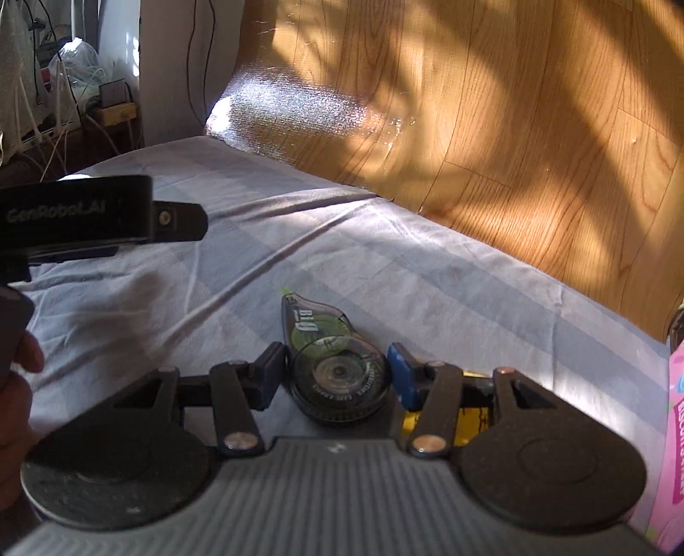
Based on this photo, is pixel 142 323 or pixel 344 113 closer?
pixel 142 323

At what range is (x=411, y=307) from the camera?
210mm

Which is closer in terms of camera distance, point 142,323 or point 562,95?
point 142,323

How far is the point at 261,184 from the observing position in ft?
1.125

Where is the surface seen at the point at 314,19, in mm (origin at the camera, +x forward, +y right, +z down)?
(357, -28, -372)

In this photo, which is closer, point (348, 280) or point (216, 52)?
point (348, 280)

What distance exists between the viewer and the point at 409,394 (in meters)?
0.095

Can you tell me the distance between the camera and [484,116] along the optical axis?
29.9 cm

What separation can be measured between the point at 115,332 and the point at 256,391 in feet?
0.423

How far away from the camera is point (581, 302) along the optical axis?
0.805 ft

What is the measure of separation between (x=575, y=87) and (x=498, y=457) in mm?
356

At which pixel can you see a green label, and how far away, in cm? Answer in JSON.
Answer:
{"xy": [329, 359], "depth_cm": 12.4}

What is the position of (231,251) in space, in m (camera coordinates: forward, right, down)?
(0.237, -0.079, -0.017)

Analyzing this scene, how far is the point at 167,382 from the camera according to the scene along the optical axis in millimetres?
75

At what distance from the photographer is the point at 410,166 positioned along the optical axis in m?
0.360

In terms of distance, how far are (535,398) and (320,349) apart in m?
0.083

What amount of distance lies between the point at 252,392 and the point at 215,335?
0.090 m

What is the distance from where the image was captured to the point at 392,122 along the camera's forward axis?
0.368 m
